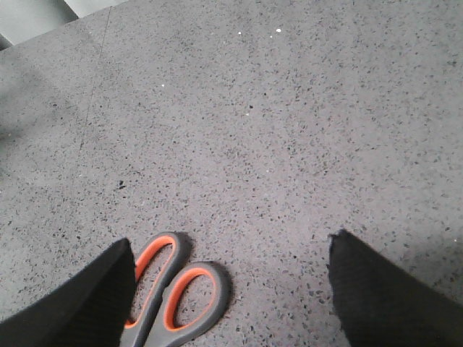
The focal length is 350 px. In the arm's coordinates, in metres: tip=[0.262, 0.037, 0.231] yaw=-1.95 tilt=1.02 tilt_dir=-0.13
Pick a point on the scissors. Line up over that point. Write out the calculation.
Scissors: pixel (173, 288)
Where the gripper would land: (314, 325)
Error right in the picture ≈ -0.086 m
Error up in the picture ≈ 0.029 m
Picture right, in the arm's axes = (cos(yaw), sin(yaw)) = (cos(-1.95), sin(-1.95)) = (-0.370, -0.929)
Picture up, in the arm's axes = (-sin(yaw), cos(yaw)) = (0.929, -0.370)
Move = error right * picture right + error up * picture up = -0.086 * (-0.370, -0.929) + 0.029 * (0.929, -0.370) = (0.059, 0.069) m
Target = tip + move = (0.262, 0.037) + (0.059, 0.069) = (0.321, 0.106) m
Length of the move = sqrt(0.059^2 + 0.069^2) = 0.091 m
Lined up to begin with (within 0.02 m)? 0.091 >= 0.02, so no
